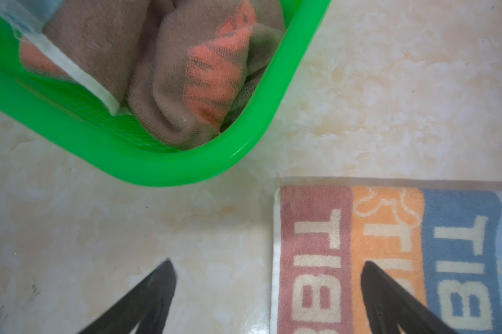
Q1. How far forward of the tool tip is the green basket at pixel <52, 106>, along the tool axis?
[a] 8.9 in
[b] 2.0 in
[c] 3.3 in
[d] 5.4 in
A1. [b] 2.0 in

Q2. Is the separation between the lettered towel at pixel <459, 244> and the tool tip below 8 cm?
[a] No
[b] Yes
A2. [a] No

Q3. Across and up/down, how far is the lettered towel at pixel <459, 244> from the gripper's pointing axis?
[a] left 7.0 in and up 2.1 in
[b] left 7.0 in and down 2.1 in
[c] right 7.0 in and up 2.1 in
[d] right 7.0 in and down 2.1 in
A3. [d] right 7.0 in and down 2.1 in

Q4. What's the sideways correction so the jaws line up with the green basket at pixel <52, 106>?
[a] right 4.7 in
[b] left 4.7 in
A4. [b] left 4.7 in

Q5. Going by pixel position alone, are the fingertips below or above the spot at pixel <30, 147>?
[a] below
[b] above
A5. [a] below

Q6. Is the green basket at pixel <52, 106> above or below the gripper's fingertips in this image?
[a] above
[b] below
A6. [a] above

